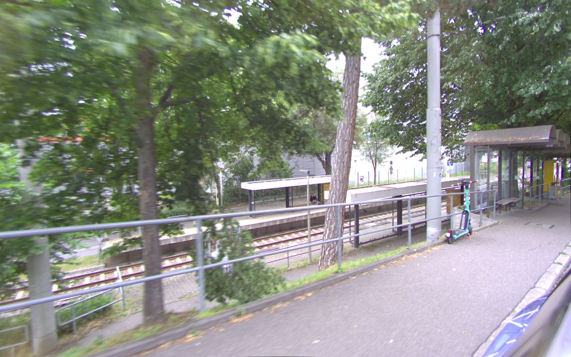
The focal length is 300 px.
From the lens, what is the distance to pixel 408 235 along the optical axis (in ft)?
55.5

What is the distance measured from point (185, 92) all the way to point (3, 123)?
1.77m

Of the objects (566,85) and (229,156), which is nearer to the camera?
(229,156)

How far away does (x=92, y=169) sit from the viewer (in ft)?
11.5

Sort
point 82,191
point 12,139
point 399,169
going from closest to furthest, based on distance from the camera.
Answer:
point 82,191, point 12,139, point 399,169

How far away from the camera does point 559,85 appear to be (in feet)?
27.7

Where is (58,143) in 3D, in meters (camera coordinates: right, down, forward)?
(-2.60, -0.35, 3.43)

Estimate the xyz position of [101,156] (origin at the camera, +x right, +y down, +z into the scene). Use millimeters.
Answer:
(-2090, -202, 3433)

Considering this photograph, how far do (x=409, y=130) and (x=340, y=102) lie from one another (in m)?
12.3

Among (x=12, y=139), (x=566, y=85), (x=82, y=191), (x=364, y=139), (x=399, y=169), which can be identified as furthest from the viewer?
(x=399, y=169)

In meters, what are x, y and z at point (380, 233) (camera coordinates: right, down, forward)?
(5.88, 3.32, 17.49)

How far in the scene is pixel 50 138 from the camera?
400 centimetres

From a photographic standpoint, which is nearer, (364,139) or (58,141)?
(58,141)

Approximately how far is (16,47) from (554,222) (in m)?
11.9

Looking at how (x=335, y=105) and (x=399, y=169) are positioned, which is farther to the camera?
(x=399, y=169)

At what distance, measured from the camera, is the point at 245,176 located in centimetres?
3855

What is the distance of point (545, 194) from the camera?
14.3 m

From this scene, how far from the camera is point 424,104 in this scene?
14.2 m

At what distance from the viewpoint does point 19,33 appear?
1726 millimetres

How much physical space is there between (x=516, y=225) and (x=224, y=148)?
7.96 m

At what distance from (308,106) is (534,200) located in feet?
52.3

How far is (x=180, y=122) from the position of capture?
3.32 metres

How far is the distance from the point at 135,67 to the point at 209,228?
1911 cm
